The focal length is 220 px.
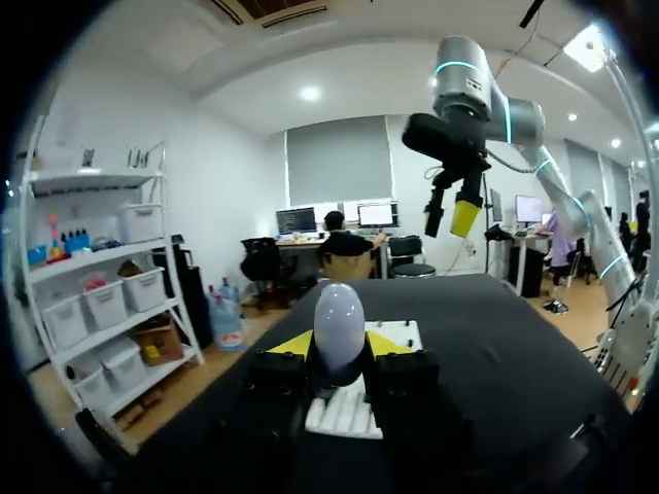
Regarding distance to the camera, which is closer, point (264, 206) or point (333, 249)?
point (333, 249)

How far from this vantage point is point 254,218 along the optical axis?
9.272ft

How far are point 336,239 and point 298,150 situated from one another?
196.3cm

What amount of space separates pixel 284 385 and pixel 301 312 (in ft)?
1.748

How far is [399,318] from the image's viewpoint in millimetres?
485

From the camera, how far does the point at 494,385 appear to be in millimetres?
211

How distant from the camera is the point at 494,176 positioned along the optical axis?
2301mm

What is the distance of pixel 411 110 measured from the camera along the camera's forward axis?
2453 mm

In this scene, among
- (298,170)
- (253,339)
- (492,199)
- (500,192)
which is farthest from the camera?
(298,170)

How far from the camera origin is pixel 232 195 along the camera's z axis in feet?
7.814

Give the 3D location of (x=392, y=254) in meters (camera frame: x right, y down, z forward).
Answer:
(0.439, 0.030, 1.751)

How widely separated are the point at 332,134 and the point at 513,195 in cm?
280.2

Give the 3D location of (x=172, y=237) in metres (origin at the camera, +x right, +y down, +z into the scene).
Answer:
(-1.484, -0.123, 1.509)

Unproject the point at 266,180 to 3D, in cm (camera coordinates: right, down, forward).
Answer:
(-112.1, -107.9, 306.9)

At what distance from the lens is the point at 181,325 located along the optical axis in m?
1.268

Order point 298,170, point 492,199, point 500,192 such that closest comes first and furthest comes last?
point 492,199 → point 500,192 → point 298,170

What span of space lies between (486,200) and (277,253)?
2.450 metres

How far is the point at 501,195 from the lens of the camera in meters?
2.312

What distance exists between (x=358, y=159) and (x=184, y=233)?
2411 millimetres

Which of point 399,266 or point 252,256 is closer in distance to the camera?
point 399,266

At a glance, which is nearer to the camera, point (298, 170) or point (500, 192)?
point (500, 192)

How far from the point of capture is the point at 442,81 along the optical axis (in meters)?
0.220

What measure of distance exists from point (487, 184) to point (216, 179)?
3.439m
